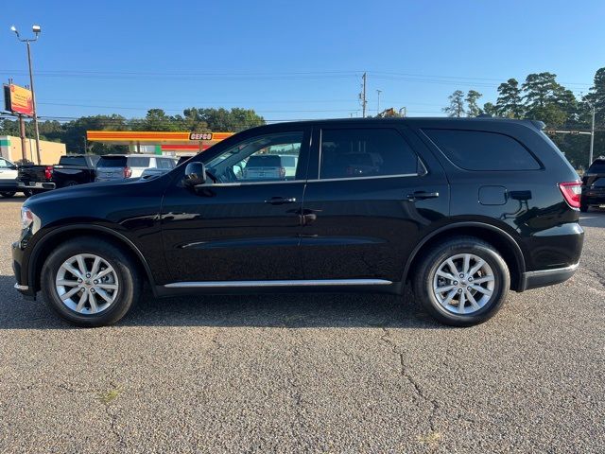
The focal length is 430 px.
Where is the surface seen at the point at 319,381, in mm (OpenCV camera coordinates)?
(113, 1055, 2967)

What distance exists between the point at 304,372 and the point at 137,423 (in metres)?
1.14

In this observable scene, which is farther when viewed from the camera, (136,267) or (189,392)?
(136,267)

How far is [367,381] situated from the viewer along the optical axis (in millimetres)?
2969

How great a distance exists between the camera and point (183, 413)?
261cm

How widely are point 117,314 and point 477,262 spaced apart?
3.24 m

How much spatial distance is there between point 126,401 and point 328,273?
1.87 metres

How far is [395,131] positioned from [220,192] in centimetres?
166

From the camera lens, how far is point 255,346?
3516mm

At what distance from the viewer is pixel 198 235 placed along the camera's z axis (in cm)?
376

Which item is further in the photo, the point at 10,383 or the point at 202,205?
the point at 202,205

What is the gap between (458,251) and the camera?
383cm

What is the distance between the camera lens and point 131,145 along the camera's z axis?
51.0 m

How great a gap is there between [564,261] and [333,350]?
7.48ft

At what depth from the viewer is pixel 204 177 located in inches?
145

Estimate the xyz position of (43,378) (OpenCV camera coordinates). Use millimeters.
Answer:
(-1811, 1059, 3033)

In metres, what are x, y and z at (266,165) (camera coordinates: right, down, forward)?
(-0.33, -0.56, 3.91)

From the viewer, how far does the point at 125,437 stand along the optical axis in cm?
239

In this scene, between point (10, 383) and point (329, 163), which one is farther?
point (329, 163)

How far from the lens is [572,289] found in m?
4.96

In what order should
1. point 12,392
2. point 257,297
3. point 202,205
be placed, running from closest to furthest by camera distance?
1. point 12,392
2. point 202,205
3. point 257,297

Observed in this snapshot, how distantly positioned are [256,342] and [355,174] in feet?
5.51

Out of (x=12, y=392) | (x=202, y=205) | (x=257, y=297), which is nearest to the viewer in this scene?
(x=12, y=392)
